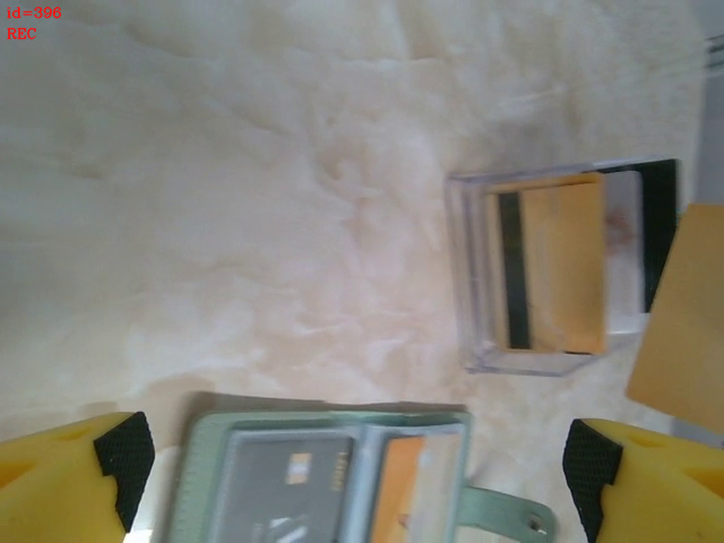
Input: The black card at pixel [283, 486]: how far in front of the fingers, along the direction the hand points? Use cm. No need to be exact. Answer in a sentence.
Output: The approach-axis offset between the TCP and the black card at pixel [283, 486] is 4 cm.
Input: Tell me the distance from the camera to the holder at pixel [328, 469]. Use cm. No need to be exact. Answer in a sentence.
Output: The photo places the holder at pixel [328, 469] at a depth of 17 cm.
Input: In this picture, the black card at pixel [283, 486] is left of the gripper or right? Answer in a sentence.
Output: In this image, the black card at pixel [283, 486] sits on the gripper's left.
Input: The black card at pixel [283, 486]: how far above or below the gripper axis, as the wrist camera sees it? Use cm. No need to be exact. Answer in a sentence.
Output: Measured in the wrist cam image, the black card at pixel [283, 486]'s vertical distance from the end effector's aim line is 7 cm down.
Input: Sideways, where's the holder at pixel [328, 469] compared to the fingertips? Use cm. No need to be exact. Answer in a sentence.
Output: Lining my fingers up with the holder at pixel [328, 469] takes a sideways move of 1 cm to the left.
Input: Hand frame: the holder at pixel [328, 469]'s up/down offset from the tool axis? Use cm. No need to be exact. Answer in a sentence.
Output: In the gripper frame, the vertical correction needed to align with the holder at pixel [328, 469] is 7 cm down.
